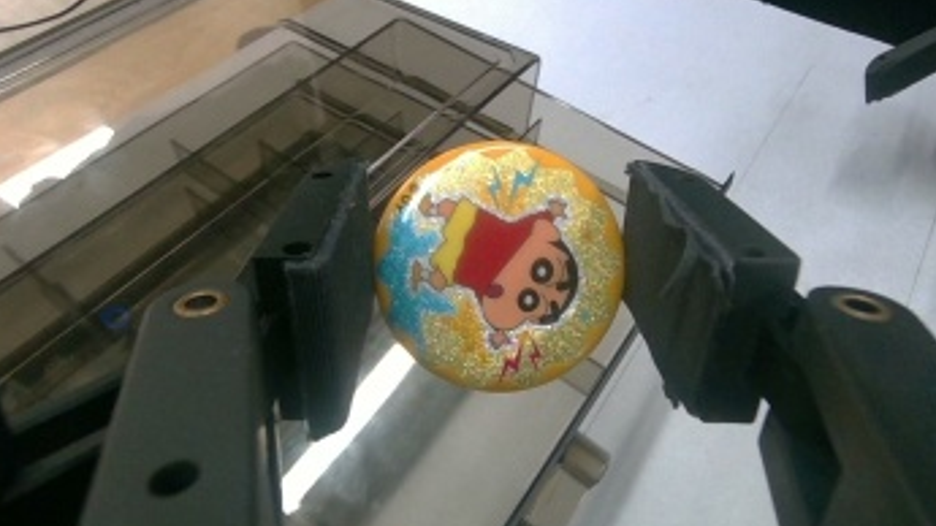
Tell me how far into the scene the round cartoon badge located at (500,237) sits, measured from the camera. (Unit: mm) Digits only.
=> 95
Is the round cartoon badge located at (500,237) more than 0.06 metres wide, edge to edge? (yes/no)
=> No
